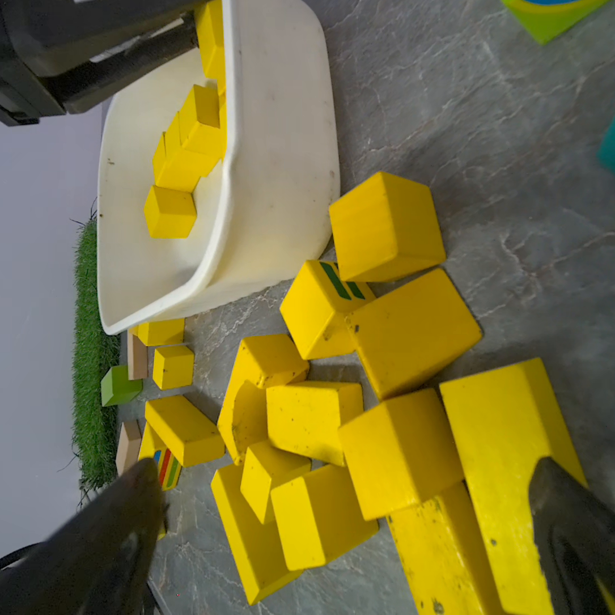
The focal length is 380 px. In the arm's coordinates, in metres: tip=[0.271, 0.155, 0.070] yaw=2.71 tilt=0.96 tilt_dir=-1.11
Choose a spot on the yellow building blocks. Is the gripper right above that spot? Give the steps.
Yellow building blocks: pixel (402, 452)
Where the gripper would land: (446, 439)
Error right in the picture ≈ -0.008 m
Error up in the picture ≈ -0.002 m
Picture right, in the arm's axes = (cos(yaw), sin(yaw)) = (cos(2.71), sin(2.71)) = (-0.908, 0.418)
Picture up, in the arm's axes = (-sin(yaw), cos(yaw)) = (-0.418, -0.908)
Move = error right × picture right + error up × picture up = -0.008 × (-0.908, 0.418) + (-0.002) × (-0.418, -0.908) = (0.008, -0.002) m
New position = tip + move = (0.271, 0.155) + (0.008, -0.002) = (0.279, 0.153) m
Length of the move = √(0.008² + (-0.002)²) = 0.008 m
Lined up (within 0.02 m)? 0.008 < 0.02, so yes
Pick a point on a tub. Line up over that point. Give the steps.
Tub: pixel (283, 111)
Where the gripper would land: (446, 439)
Error right in the picture ≈ -0.056 m
Error up in the picture ≈ 0.114 m
Picture right, in the arm's axes = (cos(yaw), sin(yaw)) = (cos(2.71), sin(2.71)) = (-0.908, 0.418)
Picture up, in the arm's axes = (-sin(yaw), cos(yaw)) = (-0.418, -0.908)
Move = error right × picture right + error up × picture up = -0.056 × (-0.908, 0.418) + 0.114 × (-0.418, -0.908) = (0.003, -0.127) m
New position = tip + move = (0.271, 0.155) + (0.003, -0.127) = (0.274, 0.028) m
Length of the move = √(0.003² + (-0.127)²) = 0.127 m
Lined up already (within 0.02 m)? 0.127 ≥ 0.02, so no
